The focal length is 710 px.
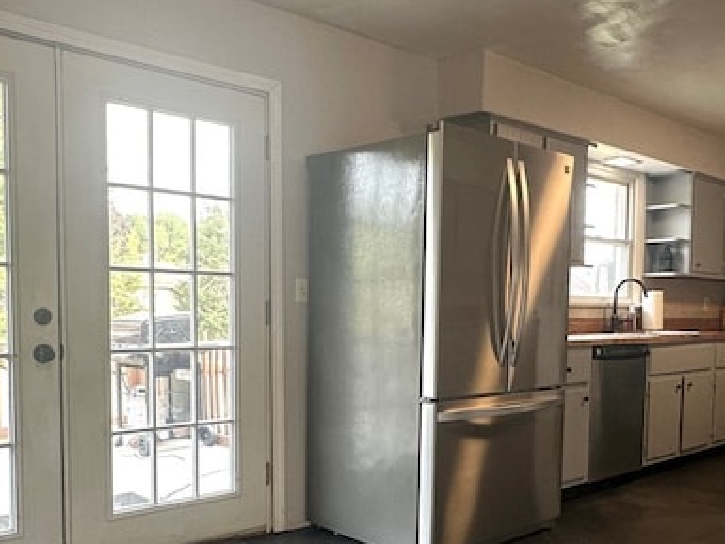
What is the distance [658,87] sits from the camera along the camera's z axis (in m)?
4.34

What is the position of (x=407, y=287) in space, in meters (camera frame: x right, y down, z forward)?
(0.19, 0.07, 2.93)

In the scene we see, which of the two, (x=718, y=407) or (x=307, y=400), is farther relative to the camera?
(x=718, y=407)

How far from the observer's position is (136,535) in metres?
2.88

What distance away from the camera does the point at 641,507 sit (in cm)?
373

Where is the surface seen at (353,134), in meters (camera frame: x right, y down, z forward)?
(-0.04, -0.68, 3.66)

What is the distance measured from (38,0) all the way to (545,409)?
2621mm

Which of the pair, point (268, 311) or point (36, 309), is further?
point (268, 311)

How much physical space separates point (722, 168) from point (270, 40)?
395cm

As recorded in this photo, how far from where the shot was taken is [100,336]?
2820mm

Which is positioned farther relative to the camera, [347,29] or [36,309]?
[347,29]

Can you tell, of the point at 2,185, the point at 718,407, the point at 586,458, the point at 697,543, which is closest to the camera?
the point at 2,185

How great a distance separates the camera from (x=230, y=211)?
10.5ft

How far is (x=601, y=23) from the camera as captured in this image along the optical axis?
339cm

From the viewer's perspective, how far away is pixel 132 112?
2.96 m

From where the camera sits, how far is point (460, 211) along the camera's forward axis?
114 inches

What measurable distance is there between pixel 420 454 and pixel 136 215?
1502mm

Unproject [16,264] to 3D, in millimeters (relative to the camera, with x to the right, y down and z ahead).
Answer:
(-1246, -22, 2626)

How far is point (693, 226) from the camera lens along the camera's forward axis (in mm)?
5363

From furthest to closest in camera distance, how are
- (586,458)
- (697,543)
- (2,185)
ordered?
(586,458) → (697,543) → (2,185)

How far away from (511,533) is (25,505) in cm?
199

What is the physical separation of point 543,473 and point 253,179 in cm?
189

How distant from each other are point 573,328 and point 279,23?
9.23ft
